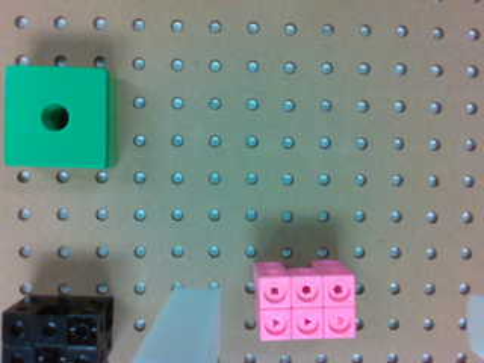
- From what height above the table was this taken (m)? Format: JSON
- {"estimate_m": 0.317}
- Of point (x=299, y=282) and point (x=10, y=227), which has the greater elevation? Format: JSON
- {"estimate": "point (x=299, y=282)"}
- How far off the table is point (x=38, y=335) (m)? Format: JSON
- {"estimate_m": 0.037}
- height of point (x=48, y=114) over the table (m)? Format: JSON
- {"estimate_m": 0.023}
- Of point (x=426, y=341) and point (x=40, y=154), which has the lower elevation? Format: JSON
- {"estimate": "point (x=426, y=341)"}
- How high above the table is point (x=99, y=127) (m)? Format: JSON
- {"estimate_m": 0.030}
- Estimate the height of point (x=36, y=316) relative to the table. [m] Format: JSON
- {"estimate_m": 0.037}
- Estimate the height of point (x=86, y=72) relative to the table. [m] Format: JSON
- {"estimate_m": 0.030}
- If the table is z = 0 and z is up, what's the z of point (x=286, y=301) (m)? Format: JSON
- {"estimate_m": 0.040}
